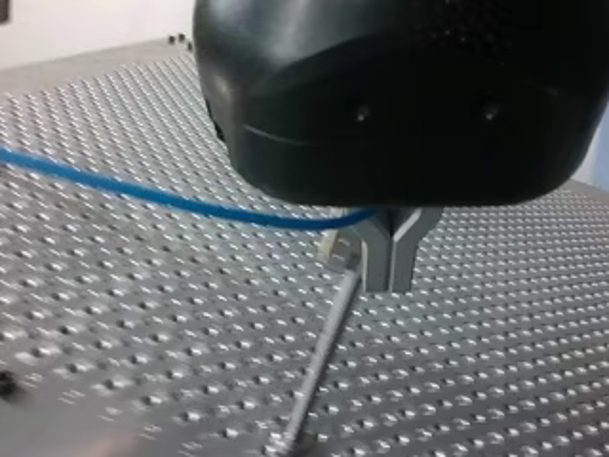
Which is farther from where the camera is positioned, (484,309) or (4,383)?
(484,309)

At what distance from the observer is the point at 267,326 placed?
349mm

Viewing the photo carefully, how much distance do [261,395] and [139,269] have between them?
0.395 ft

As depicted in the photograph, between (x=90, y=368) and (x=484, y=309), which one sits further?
(x=484, y=309)

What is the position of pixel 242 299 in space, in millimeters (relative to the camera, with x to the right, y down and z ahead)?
(-39, 45, 368)

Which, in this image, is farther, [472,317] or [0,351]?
[472,317]

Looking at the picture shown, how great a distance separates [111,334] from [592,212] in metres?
0.606

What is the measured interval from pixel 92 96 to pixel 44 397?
0.397m

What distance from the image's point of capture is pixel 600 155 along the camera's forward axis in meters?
1.078

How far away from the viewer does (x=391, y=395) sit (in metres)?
0.327

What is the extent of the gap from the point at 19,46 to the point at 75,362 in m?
1.494

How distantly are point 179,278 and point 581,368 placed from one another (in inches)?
11.11

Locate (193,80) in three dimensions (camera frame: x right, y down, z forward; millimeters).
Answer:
(-136, -180, 724)

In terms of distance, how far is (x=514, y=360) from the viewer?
38.2 centimetres

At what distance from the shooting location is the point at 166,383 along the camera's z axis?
0.291 m

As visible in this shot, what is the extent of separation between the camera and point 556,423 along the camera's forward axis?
337mm

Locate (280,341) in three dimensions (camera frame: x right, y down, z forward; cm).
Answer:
(-1.4, 6.6, 33.9)

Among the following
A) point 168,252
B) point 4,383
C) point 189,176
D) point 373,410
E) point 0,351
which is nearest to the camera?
point 4,383

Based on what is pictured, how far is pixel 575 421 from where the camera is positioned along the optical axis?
34.4cm

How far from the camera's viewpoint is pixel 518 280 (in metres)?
0.486

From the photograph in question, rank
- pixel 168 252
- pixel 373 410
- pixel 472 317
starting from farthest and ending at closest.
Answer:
pixel 472 317, pixel 168 252, pixel 373 410

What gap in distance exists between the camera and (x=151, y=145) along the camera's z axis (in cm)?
52.8

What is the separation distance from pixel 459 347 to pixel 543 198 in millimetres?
388
